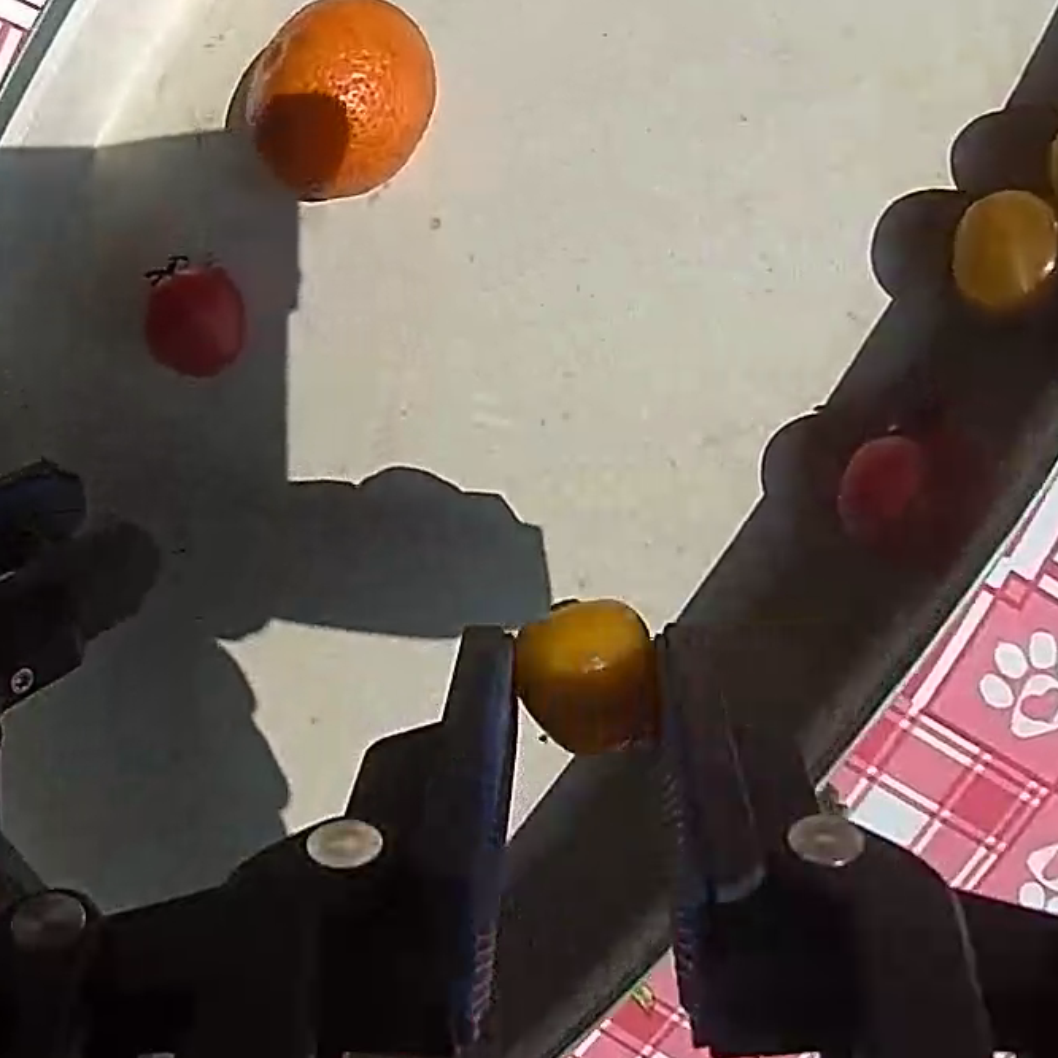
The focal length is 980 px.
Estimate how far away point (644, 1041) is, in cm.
17.3
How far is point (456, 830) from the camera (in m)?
0.08
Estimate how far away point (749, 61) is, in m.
0.17
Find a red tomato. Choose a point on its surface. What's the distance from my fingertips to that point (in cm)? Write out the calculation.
Where the fingertips would meet: pixel (584, 679), depth ≈ 12.9 cm
Red tomato: pixel (189, 320), depth ≈ 18.1 cm
Ahead = object depth - fingertip depth = 18.1 - 12.9 = 5.2 cm
Right of the fingertips ≈ -7.7 cm
Down from the fingertips ≈ -5.4 cm
Total distance = sqrt(ahead^2 + right^2 + down^2) = sqrt(5.2^2 + (-7.7)^2 + (-5.4)^2) = 10.7 cm
